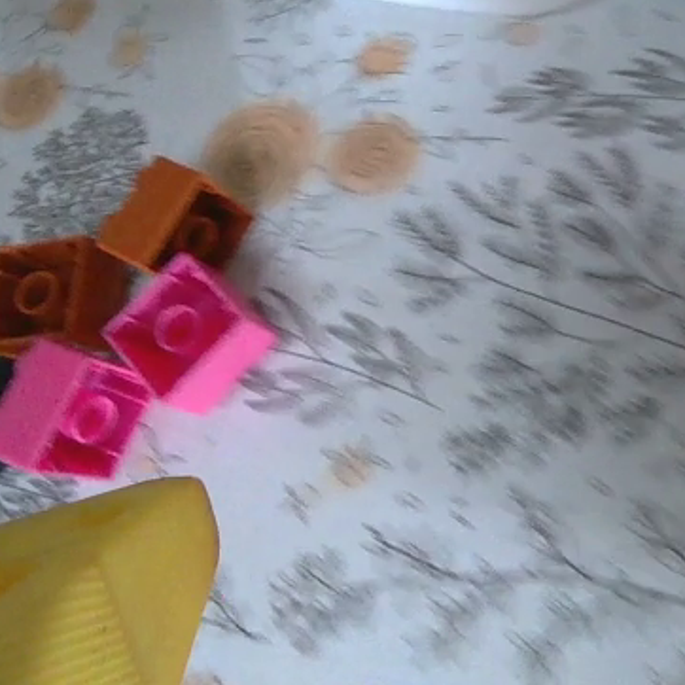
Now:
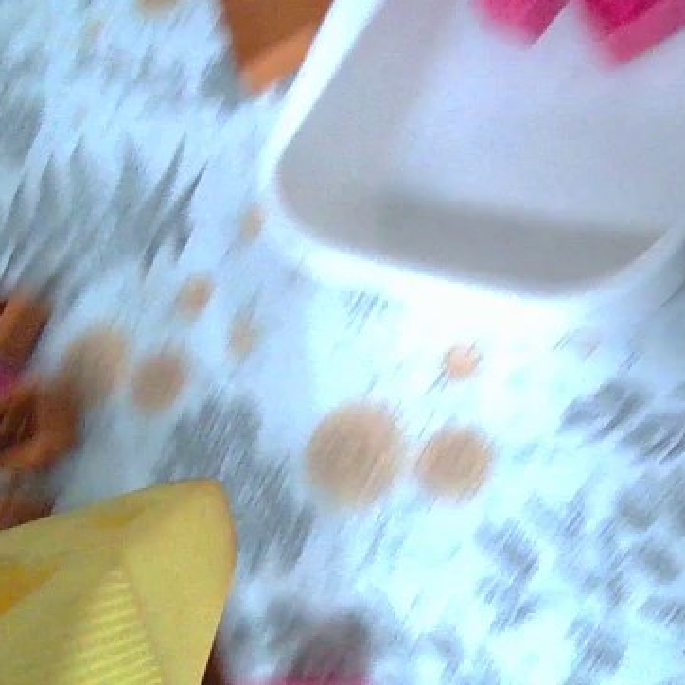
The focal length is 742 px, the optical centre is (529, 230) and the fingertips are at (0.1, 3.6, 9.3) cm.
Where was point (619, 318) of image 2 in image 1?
out of view
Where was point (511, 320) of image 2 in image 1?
out of view
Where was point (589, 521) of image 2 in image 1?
[518, 199]
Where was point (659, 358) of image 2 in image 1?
[599, 44]
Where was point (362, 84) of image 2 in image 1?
out of view
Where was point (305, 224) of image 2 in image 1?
out of view
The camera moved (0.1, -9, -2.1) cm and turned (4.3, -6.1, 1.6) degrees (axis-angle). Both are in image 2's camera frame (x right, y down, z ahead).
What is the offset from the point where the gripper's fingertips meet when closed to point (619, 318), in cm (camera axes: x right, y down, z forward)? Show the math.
In image 1: out of view, so can't triangulate
Estimated depth ≈ 26.6 cm
Right of the camera = (x - centre x) · depth / focal length = (619 - 529) · 26.6 / 742 = 3.2 cm
Down from the camera = (y - centre y) · depth / focal length = (318 - 230) · 26.6 / 742 = 3.2 cm
From the fingertips = (right, down, depth) - fingertips = (3.2, 3.2, 26.6) - (0.1, 3.6, 9.3) = (3.1, -0.4, 17.3) cm
If I closed now, would that point be between the fingertips? no
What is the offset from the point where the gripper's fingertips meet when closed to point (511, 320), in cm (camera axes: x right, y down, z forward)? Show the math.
In image 1: out of view, so can't triangulate
Estimated depth ≈ 28.8 cm
Right of the camera = (x - centre x) · depth / focal length = (511 - 529) · 28.8 / 742 = -0.7 cm
Down from the camera = (y - centre y) · depth / focal length = (320 - 230) · 28.8 / 742 = 3.5 cm
From the fingertips = (right, down, depth) - fingertips = (-0.7, 3.5, 28.8) - (0.1, 3.6, 9.3) = (-0.8, -0.1, 19.5) cm
If I closed now, would that point be between the fingertips? no
